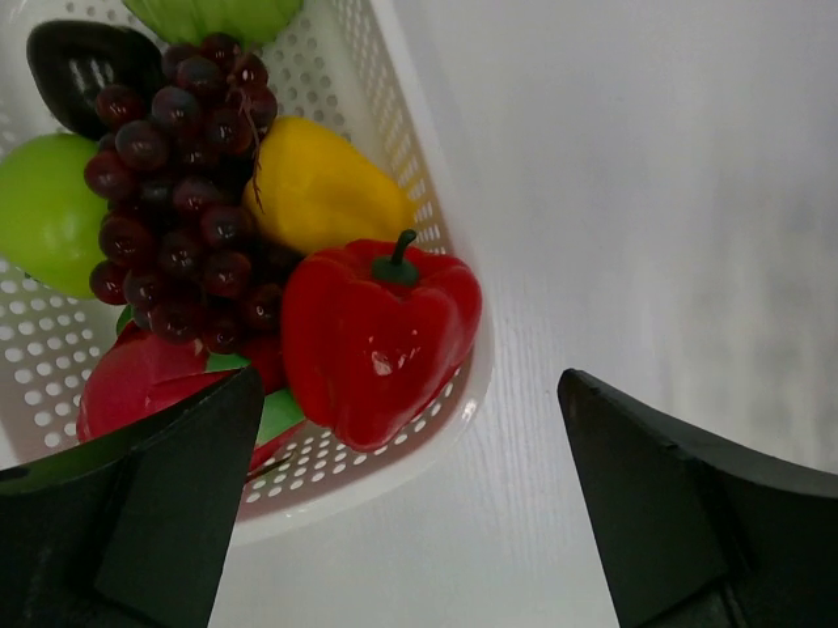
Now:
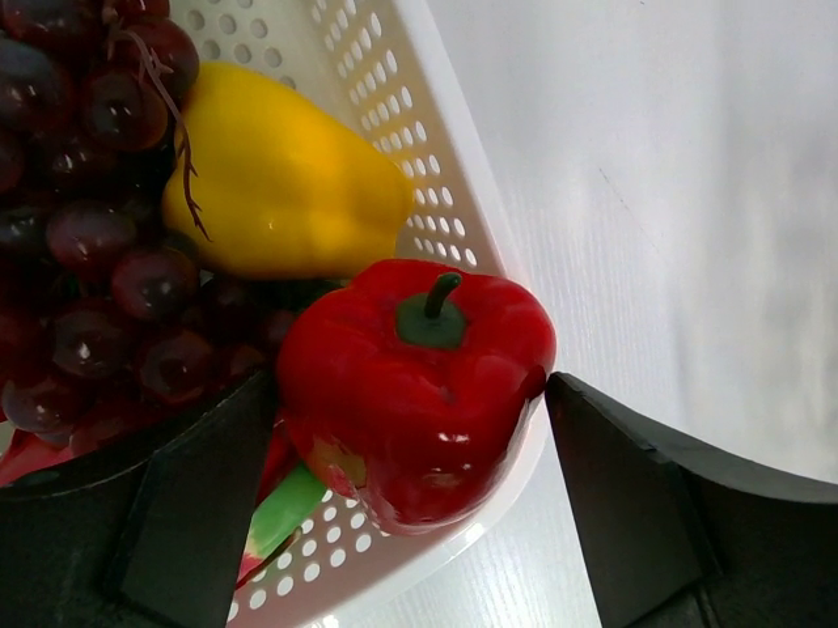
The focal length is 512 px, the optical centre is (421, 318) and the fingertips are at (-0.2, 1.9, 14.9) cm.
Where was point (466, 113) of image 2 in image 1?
[440, 149]
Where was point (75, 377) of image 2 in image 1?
[166, 275]
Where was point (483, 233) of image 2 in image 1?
[447, 231]
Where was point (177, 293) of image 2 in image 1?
[237, 232]
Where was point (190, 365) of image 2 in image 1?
[234, 273]
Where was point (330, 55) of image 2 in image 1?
[375, 119]
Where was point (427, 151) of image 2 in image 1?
[419, 177]
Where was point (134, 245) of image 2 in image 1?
[218, 203]
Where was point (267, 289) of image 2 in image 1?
[300, 257]
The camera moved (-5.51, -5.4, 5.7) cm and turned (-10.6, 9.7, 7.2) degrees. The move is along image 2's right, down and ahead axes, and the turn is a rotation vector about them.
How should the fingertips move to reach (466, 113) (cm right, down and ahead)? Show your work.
In image 1: (440, 149)
Lens distortion: small
With the camera's turn undone = (440, 149) rotated by (10.6, -9.7, -7.2) degrees = (321, 37)
Parallax in x = 321 - 466 = -145 px
Pixels from centre = 321 - 421 = -100 px
Depth = (focal length * move right - pixels from centre * move ahead) / parallax = (512 * (-5.51) - (-100) * 5.7) / (-145) = (-2821.12 - (-570)) / (-145) = -2251.12 / (-145) = 15.5 cm
Right of the camera = (x - centre x) * depth / focal length = (466 - 421) * 15.5 / 512 = 1.4 cm
Down from the camera = (y - centre y) * depth / focal length = (113 - 318) * 15.5 / 512 = -6.2 cm
From the fingertips = (right, down, depth) - fingertips = (1.4, -6.2, 15.5) - (-0.2, 1.9, 14.9) = (1.6, -8.1, 0.6) cm
Would closing now pinch that exact spot? no
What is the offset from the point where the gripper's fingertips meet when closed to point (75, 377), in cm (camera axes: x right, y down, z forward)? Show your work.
In image 1: (166, 275)
Lens distortion: small
With the camera's turn undone = (166, 275) rotated by (10.6, -9.7, -7.2) degrees = (26, 210)
Parallax in y = 210 - 377 = -167 px
Pixels from centre = 210 - 318 = -108 px
Depth = (focal length * move down - pixels from centre * move ahead) / parallax = (512 * (-5.4) - (-108) * 5.7) / (-167) = (-2764.8 - (-615.6)) / (-167) = -2149.2 / (-167) = 12.9 cm
Right of the camera ~ -8.9 cm
Down from the camera ~ 1.5 cm
From the fingertips = (right, down, depth) - fingertips = (-8.9, 1.5, 12.9) - (-0.2, 1.9, 14.9) = (-8.7, -0.4, -2.0) cm
Would closing now pinch that exact spot? no
